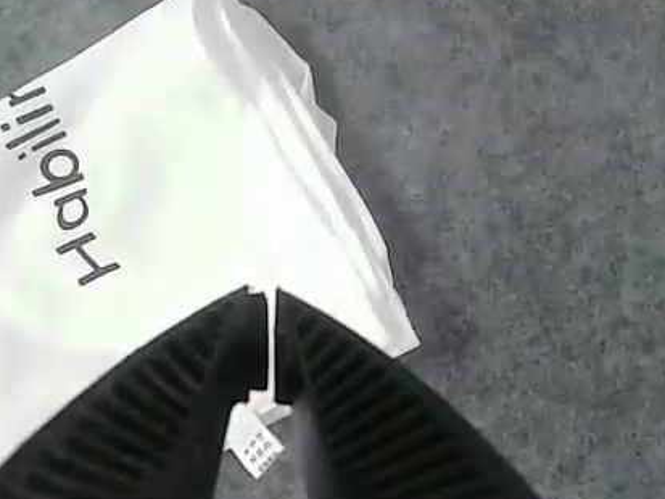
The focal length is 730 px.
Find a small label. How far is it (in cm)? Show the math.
Location: (253, 443)
Edge pixels: (234, 453), (264, 427)
Size in the image = √((264 − 234)² + (453 − 427)²) = 40 px
Real size ≈ 1.3 cm
Depth = focal length × real size / size in the image = 730 × 1.3 / 40 = 23.7 cm
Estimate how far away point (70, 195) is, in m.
0.25
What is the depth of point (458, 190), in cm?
26.7
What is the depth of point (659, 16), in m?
0.27
